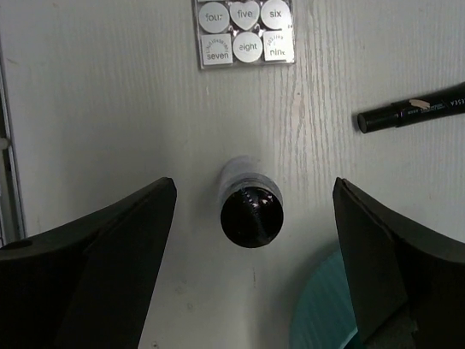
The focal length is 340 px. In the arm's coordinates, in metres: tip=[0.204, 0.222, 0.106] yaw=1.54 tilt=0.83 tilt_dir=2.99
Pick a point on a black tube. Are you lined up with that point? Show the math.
Black tube: at (426, 106)
Where the gripper would land if it went straight down: (252, 184)
Error right in the picture: about 0.128 m
Error up in the picture: about 0.042 m
Picture right, in the arm's axes = (cos(yaw), sin(yaw)) = (cos(1.54), sin(1.54)) = (0.031, 1.000)
Picture up, in the arm's axes = (-sin(yaw), cos(yaw)) = (-1.000, 0.031)
Move = error right * picture right + error up * picture up = 0.128 * (0.031, 1.000) + 0.042 * (-1.000, 0.031) = (-0.038, 0.129) m
Goal = tip + move = (0.204, 0.222) + (-0.038, 0.129) = (0.166, 0.351) m
Length of the move = sqrt((-0.038)^2 + 0.129^2) = 0.134 m
Lined up (within 0.02 m)? 0.134 >= 0.02, so no
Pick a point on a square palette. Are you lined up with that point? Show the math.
Square palette: at (244, 13)
Where the gripper would land if it went straight down: (252, 184)
Error right in the picture: about 0.000 m
Error up in the picture: about 0.102 m
Picture right, in the arm's axes = (cos(yaw), sin(yaw)) = (cos(1.54), sin(1.54)) = (0.031, 1.000)
Picture up, in the arm's axes = (-sin(yaw), cos(yaw)) = (-1.000, 0.031)
Move = error right * picture right + error up * picture up = 0.000 * (0.031, 1.000) + 0.102 * (-1.000, 0.031) = (-0.102, 0.003) m
Goal = tip + move = (0.204, 0.222) + (-0.102, 0.003) = (0.102, 0.225) m
Length of the move = sqrt((-0.102)^2 + 0.003^2) = 0.102 m
Lined up (within 0.02 m)? 0.102 >= 0.02, so no
